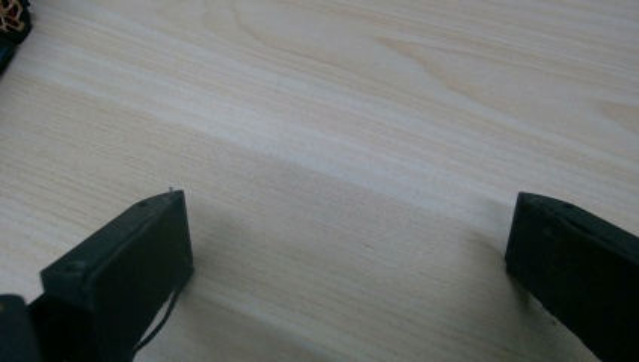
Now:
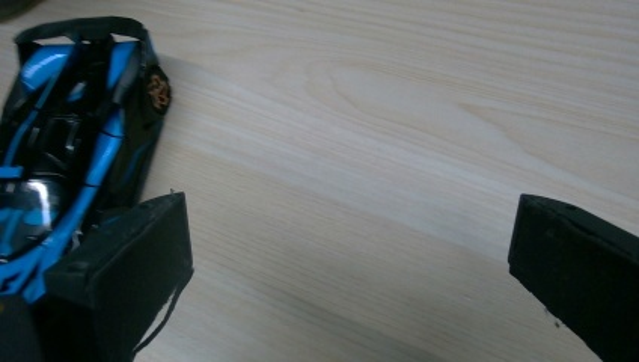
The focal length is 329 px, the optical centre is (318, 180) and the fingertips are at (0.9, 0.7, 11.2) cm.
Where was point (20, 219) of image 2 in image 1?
out of view
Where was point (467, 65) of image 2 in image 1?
[389, 0]
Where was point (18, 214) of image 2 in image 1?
out of view
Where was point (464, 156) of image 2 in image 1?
[379, 91]
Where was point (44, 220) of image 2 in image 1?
out of view
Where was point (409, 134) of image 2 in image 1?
[316, 68]
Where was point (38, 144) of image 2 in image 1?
out of view
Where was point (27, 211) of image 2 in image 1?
out of view
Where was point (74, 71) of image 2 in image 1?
out of view
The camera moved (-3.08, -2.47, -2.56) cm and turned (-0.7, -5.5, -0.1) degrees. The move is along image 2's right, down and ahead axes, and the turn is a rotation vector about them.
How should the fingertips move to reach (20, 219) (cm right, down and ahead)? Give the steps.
Same point in image 1: out of view, so can't triangulate
Depth ≈ 12.3 cm
Right of the camera ≈ -11.3 cm
Down from the camera ≈ 1.5 cm
Offset = (right, down, depth) − fingertips = (-11.3, 1.5, 12.3) − (0.9, 0.7, 11.2) = (-12.2, 0.8, 1.1) cm
Is that point where the fingertips would close? no
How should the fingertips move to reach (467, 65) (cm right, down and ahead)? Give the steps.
Same point in image 1: (389, 0)
Lens distortion: small
Corrected for the turn = (389, 0) rotated by (0.7, 5.5, 0.1) degrees = (424, -10)
Disparity in y = -10 − 65 = -75 px
Pixels from centre = -10 − 180 = -190 px
Depth = (focal length × move down − pixels from centre × move ahead) ÷ disparity = (329 × (-2.47) − (-190) × (-2.56)) ÷ (-75) = (-812.63 − 486.4) ÷ (-75) = -1299.03 ÷ (-75) = 17.3 cm
Right of the camera = (x − centre x) × depth ÷ focal length = (467 − 318) × 17.3 ÷ 329 = 7.8 cm
Down from the camera = (y − centre y) × depth ÷ focal length = (65 − 180) × 17.3 ÷ 329 = -6.0 cm
Offset = (right, down, depth) − fingertips = (7.8, -6.0, 17.3) − (0.9, 0.7, 11.2) = (6.9, -6.7, 6.1) cm
Is that point where the fingertips would close? no
